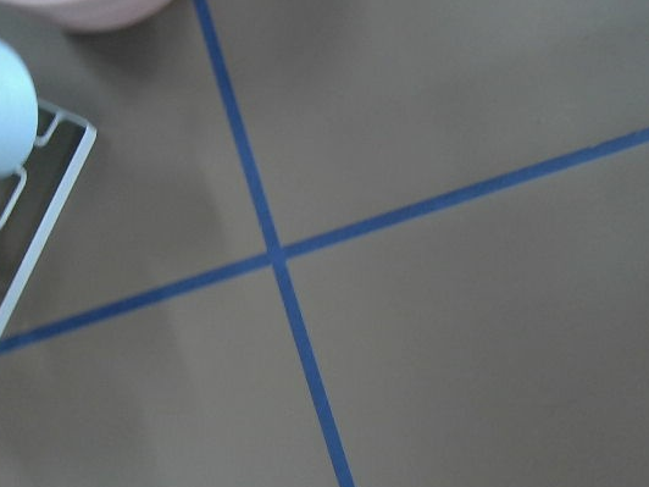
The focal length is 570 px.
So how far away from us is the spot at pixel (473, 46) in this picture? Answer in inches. 16.4 in.
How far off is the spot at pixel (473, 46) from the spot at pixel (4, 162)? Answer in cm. 32.0 cm.
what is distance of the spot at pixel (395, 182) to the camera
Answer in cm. 40.3 cm.
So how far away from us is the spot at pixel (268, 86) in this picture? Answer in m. 0.415 m.
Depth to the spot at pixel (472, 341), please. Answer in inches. 15.2 in.
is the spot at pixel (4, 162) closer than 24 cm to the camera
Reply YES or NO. NO.
